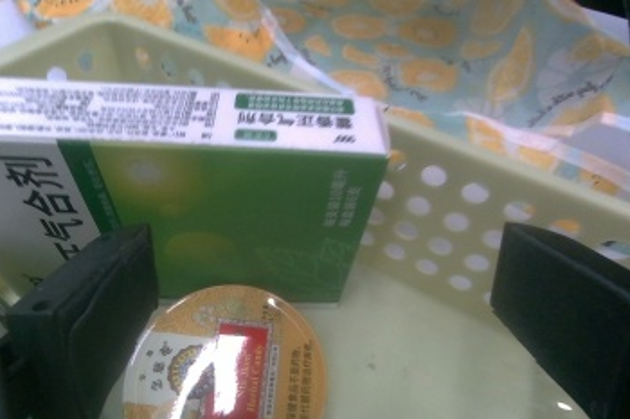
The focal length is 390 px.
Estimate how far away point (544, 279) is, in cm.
7.7
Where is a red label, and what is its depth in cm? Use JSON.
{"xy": [233, 412], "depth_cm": 12.8}
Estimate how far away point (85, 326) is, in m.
0.063
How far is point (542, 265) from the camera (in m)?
0.077
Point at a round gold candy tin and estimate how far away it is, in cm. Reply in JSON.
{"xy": [227, 373], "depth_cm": 13.6}
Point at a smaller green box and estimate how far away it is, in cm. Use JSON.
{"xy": [47, 162], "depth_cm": 10.8}
